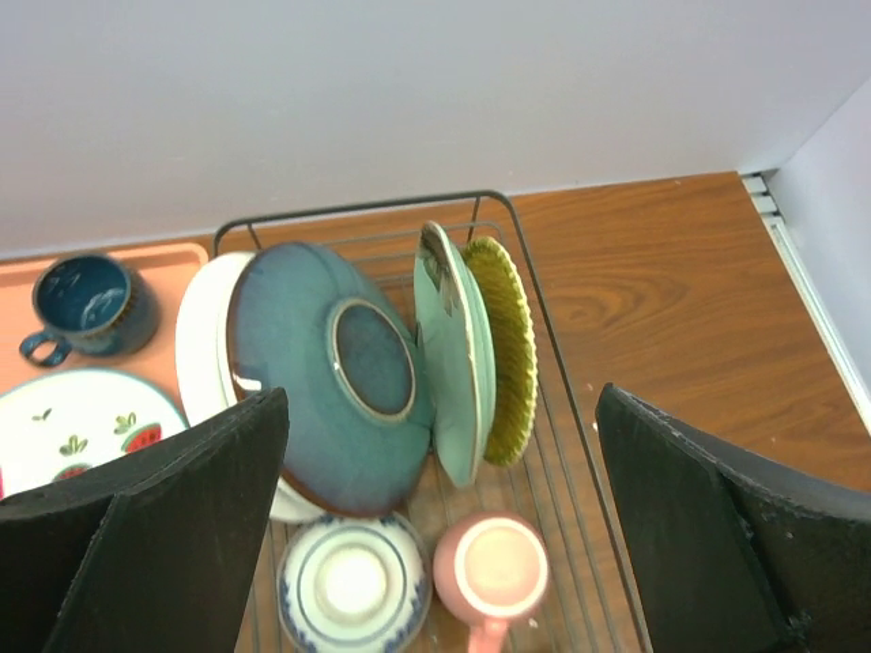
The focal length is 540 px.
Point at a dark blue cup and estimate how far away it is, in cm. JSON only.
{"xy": [82, 306], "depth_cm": 46.5}
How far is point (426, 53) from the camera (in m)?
0.413
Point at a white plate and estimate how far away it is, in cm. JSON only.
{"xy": [204, 340], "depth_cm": 30.9}
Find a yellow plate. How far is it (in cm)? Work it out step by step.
Pixel: (506, 347)
Edge pixels: (492, 237), (517, 460)
Size in pixels = √((517 − 492)² + (460 − 237)²) = 224 px
Real size ≈ 15.8 cm
Distance = focal length × real size ÷ size in pixels = 540 × 15.8 ÷ 224 = 38.1 cm
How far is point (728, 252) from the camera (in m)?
0.593
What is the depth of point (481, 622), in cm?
32.6
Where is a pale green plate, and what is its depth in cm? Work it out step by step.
Pixel: (456, 354)
Edge pixels: (436, 224), (476, 472)
Size in pixels = √((476 − 436)² + (472 − 224)²) = 251 px
Real size ≈ 16.5 cm
Distance = focal length × real size ÷ size in pixels = 540 × 16.5 ÷ 251 = 35.5 cm
